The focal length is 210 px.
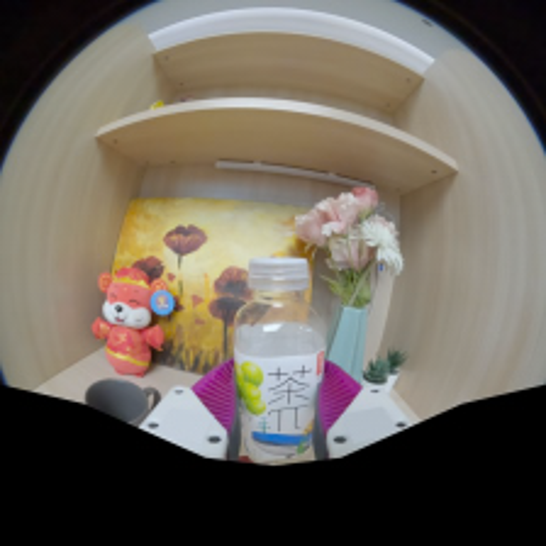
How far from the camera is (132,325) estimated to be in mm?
334

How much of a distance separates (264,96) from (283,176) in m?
0.29

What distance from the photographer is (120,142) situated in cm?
30.6

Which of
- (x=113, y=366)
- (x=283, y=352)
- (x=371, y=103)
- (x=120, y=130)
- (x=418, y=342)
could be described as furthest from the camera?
(x=371, y=103)

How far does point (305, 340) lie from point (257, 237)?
0.36 meters

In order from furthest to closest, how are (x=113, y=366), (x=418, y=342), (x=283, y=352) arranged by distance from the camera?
(x=418, y=342), (x=113, y=366), (x=283, y=352)

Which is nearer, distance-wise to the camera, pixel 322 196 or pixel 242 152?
pixel 242 152

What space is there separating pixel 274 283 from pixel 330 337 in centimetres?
33.4

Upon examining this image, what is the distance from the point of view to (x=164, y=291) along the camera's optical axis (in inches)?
15.34

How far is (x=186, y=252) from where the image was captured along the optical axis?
0.45 metres

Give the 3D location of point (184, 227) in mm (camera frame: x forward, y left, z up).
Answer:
(454, 206, 102)

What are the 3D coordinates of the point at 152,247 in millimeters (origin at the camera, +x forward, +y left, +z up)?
(446, 288, 59)

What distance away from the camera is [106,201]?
365 millimetres

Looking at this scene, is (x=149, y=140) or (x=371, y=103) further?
(x=371, y=103)

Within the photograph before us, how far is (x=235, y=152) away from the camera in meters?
0.42

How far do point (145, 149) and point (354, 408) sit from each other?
1.881 feet

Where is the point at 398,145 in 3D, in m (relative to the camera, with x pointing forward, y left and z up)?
(0.264, -0.211, 0.215)

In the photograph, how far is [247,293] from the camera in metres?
0.43

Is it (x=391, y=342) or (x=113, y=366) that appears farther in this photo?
(x=391, y=342)

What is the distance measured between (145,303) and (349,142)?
19.17 inches

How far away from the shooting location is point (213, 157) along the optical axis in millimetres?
450

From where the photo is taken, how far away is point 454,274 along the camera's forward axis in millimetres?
283

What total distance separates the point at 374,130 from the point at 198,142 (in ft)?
1.11
